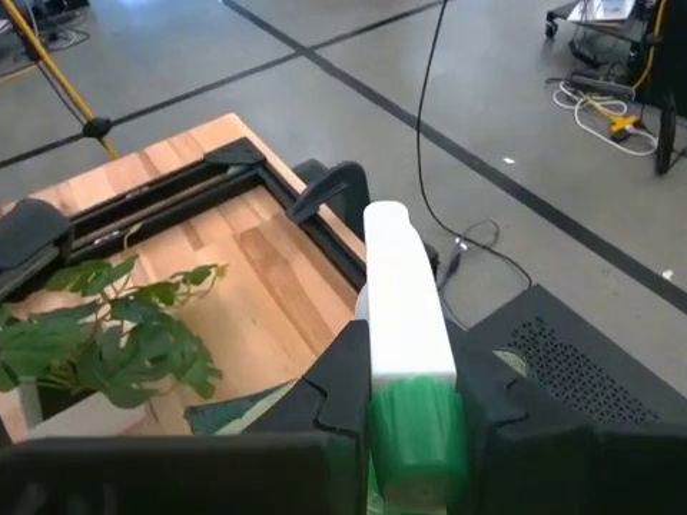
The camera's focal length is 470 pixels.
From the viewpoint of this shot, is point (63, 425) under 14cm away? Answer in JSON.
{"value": false}
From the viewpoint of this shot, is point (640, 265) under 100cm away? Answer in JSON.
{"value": false}
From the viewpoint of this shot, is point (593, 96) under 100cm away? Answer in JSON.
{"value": false}
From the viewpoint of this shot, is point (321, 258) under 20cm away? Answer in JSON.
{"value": false}
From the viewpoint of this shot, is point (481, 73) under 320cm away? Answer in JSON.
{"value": true}
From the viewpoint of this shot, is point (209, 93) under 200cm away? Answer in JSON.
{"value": false}
